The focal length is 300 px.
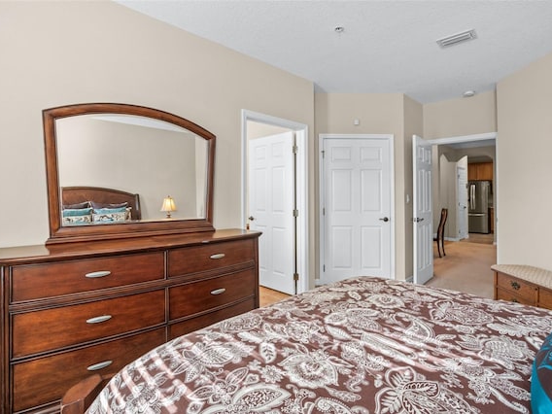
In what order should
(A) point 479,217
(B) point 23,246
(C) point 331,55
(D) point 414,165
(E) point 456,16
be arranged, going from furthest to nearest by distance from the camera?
(A) point 479,217 > (D) point 414,165 > (C) point 331,55 > (E) point 456,16 > (B) point 23,246

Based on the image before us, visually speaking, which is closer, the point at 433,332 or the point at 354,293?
the point at 433,332

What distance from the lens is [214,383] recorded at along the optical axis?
0.83 meters

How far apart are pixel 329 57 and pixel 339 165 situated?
1489mm

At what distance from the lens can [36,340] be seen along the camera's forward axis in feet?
5.07

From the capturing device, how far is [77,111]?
210cm

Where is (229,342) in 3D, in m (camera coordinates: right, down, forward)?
(-0.16, 0.48, 1.07)

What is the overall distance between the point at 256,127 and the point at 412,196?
2.52 m

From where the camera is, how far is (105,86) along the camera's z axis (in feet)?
7.38

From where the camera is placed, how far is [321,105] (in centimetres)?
425

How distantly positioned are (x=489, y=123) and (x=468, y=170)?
7.54 metres

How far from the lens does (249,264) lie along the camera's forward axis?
2.49 metres

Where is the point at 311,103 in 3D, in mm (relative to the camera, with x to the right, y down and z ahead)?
(454, -1319, 3856)

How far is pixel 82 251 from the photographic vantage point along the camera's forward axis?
67.6 inches

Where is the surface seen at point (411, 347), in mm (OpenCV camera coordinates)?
(457, 472, 1013)

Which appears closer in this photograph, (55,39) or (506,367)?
(506,367)

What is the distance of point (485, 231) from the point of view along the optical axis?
999 cm

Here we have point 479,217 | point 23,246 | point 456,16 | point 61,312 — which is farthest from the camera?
point 479,217

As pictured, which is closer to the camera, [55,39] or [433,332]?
[433,332]

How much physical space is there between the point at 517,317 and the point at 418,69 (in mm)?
3092

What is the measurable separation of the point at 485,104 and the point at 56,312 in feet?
17.4

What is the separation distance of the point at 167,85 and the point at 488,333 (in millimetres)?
2689

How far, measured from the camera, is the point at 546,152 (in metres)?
3.18
